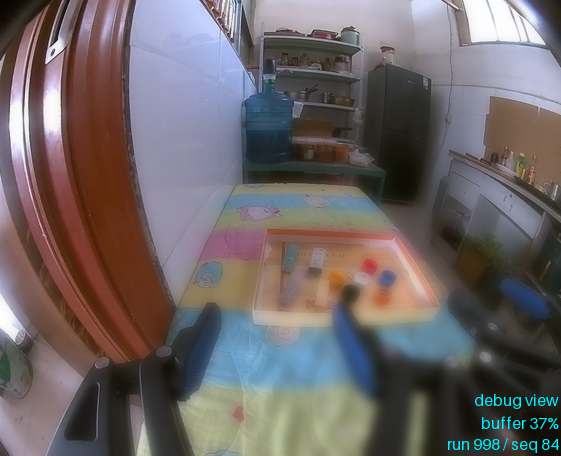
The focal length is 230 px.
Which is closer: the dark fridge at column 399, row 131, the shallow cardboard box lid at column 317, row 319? shallow cardboard box lid
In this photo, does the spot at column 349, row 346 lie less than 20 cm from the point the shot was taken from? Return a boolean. true
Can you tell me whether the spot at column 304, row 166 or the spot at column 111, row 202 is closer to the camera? spot at column 111, row 202
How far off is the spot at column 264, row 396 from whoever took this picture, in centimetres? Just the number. 20.0
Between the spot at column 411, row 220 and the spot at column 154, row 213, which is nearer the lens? spot at column 154, row 213
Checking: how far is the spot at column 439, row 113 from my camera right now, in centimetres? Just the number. 170.6
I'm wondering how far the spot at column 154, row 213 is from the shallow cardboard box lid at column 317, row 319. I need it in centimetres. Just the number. 25.9
